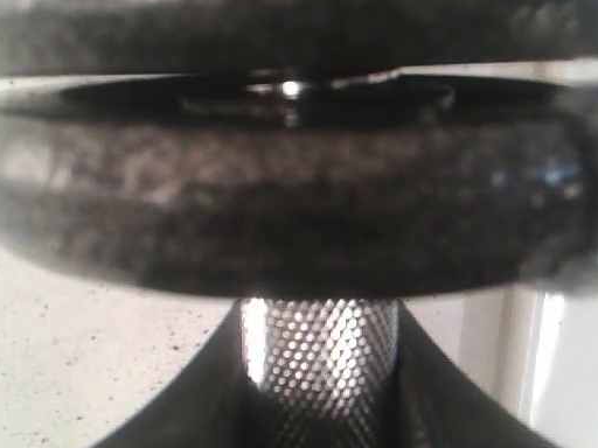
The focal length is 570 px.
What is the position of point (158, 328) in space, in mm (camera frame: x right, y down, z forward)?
(-35, 26, 147)

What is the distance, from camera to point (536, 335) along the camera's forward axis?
215 millimetres

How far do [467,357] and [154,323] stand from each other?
10.9 cm

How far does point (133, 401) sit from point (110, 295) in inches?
1.13

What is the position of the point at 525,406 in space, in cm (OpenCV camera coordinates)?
(8.4, 6.7, 21.8)

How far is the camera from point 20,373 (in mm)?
134

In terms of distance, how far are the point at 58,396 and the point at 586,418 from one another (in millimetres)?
202

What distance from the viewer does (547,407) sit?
0.736ft

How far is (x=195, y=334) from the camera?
0.15 metres

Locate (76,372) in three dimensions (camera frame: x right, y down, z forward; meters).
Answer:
(-0.052, 0.035, 0.140)

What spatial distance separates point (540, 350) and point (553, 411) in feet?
0.09

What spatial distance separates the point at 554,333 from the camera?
0.720ft

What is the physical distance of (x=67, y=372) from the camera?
139mm

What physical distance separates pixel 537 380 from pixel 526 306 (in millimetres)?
31

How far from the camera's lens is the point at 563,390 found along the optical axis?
0.23m

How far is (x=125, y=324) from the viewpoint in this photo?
14.3 centimetres

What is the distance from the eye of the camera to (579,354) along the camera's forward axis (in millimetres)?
229

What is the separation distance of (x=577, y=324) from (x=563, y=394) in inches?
1.09
